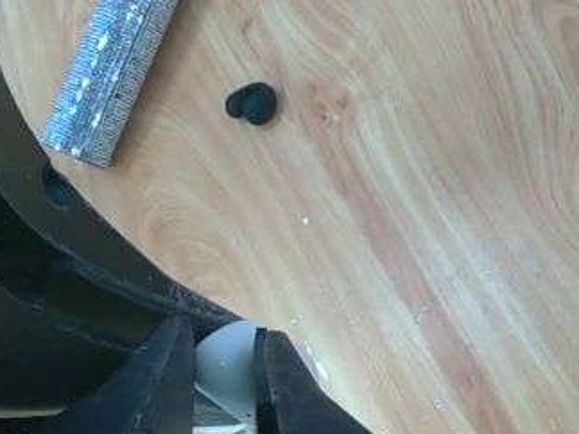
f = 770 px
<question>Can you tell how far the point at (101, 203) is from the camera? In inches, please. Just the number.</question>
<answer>16.9</answer>
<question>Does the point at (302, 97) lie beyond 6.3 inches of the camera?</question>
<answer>Yes</answer>
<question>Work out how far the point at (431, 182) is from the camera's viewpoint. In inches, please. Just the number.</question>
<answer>13.3</answer>
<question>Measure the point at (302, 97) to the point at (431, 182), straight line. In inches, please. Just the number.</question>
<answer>3.3</answer>
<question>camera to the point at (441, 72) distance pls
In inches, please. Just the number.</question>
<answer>13.8</answer>
